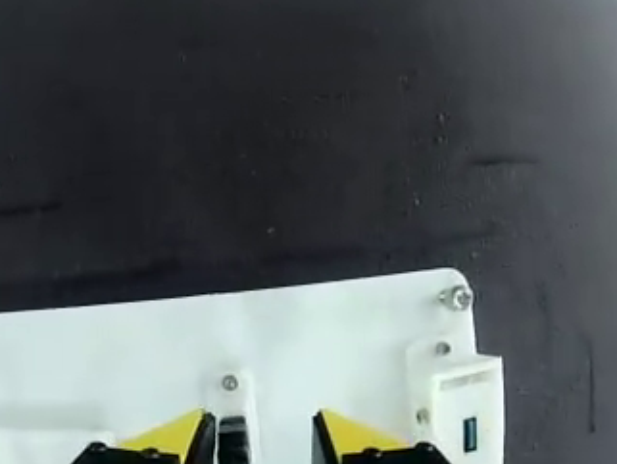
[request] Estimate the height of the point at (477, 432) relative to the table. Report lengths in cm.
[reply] 3.0 centimeters
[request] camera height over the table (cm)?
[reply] 14.5 centimeters
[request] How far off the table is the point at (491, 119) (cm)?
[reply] 0.0 centimeters
